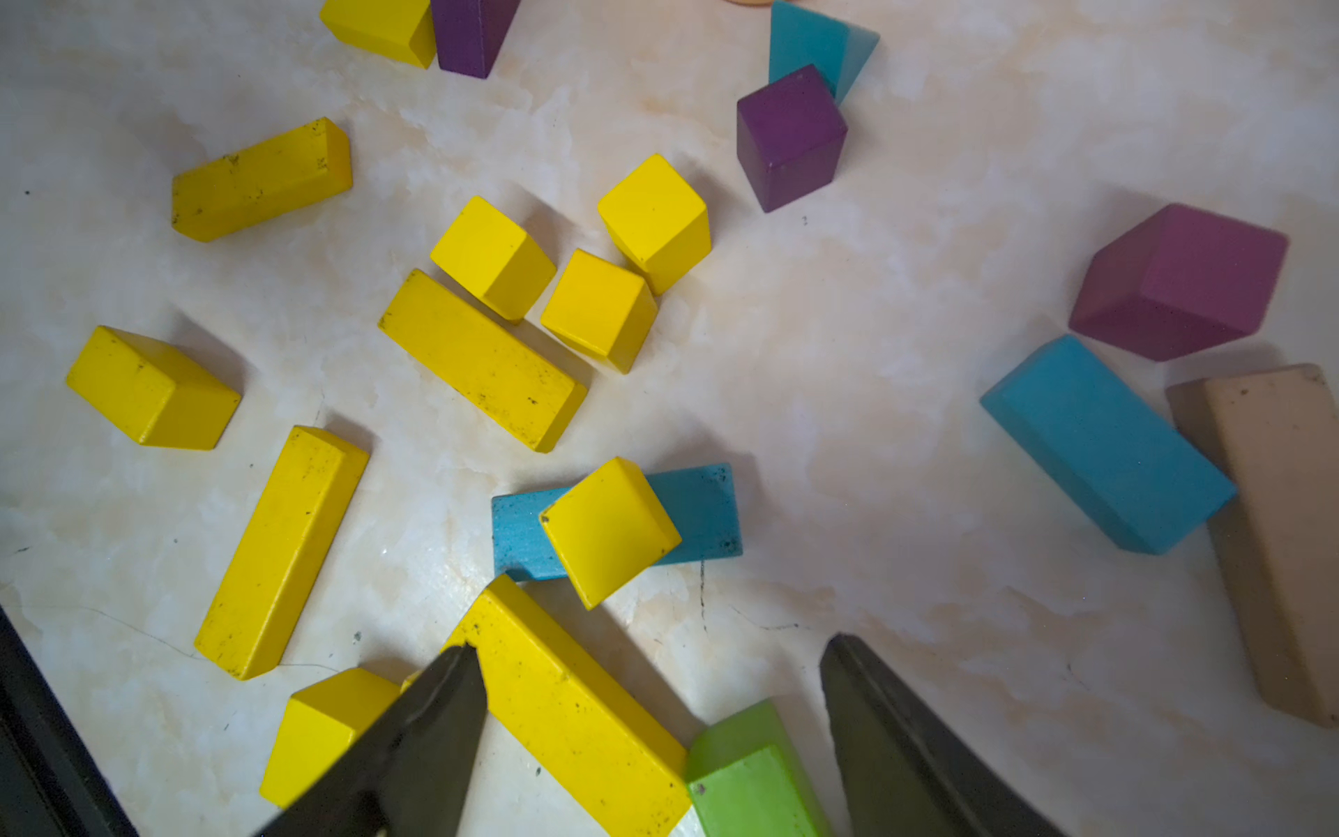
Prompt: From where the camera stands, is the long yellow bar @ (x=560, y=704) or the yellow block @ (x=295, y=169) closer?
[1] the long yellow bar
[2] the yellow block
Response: 1

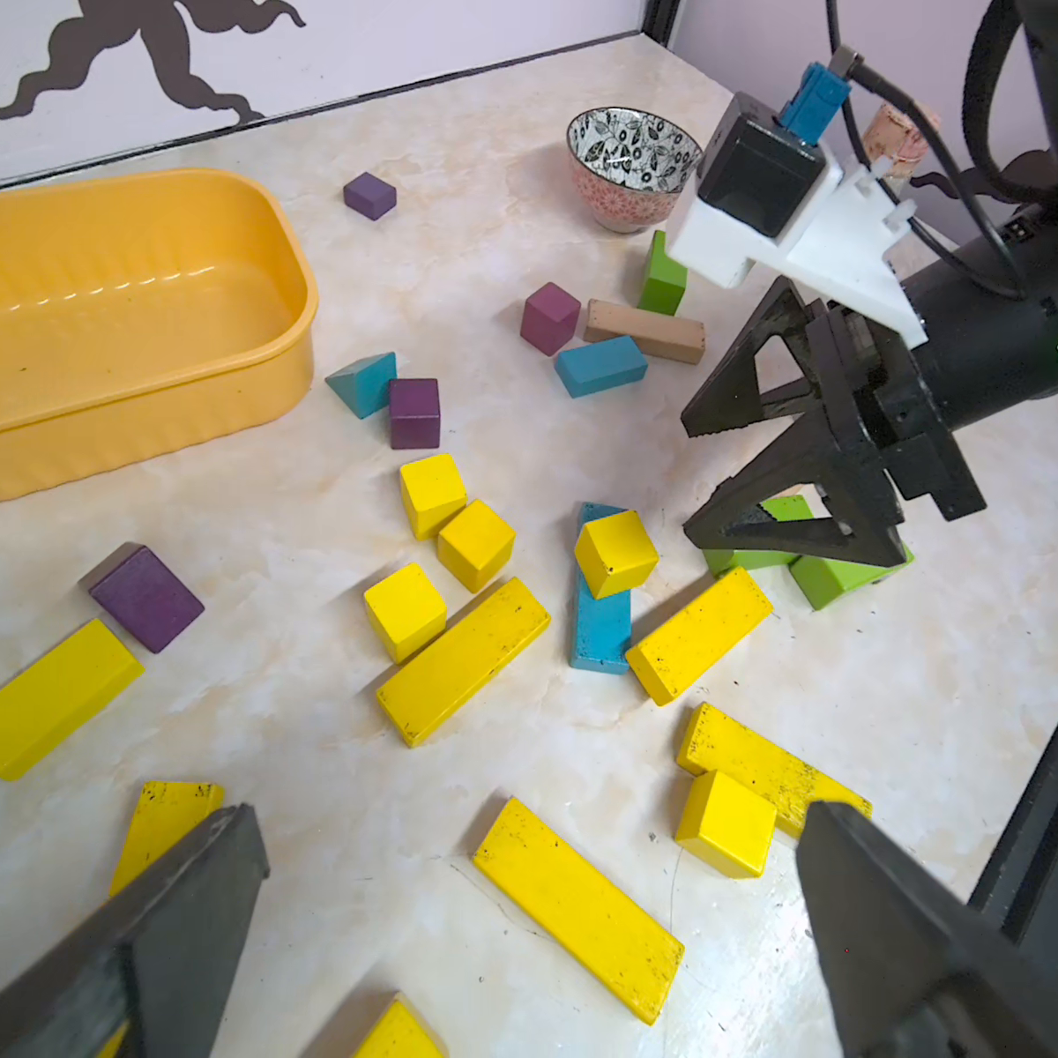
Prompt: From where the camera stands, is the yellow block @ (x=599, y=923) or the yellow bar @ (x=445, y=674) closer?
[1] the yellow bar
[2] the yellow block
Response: 2

